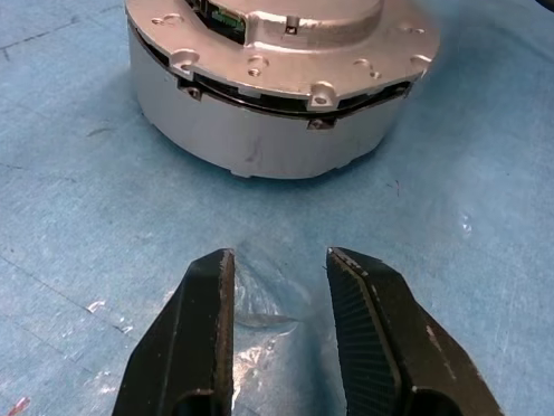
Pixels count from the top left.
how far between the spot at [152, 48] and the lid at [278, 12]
Around 35 mm.
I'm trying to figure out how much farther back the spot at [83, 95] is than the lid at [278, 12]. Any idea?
36 mm more distance.
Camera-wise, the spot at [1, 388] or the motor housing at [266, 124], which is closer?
The spot at [1, 388] is closest.
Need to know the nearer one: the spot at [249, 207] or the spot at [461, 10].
the spot at [249, 207]
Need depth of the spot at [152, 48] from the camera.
Around 119 mm.
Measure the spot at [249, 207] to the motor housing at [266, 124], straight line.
Approximately 29 mm.
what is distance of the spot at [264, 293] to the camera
It's about 118 mm away.
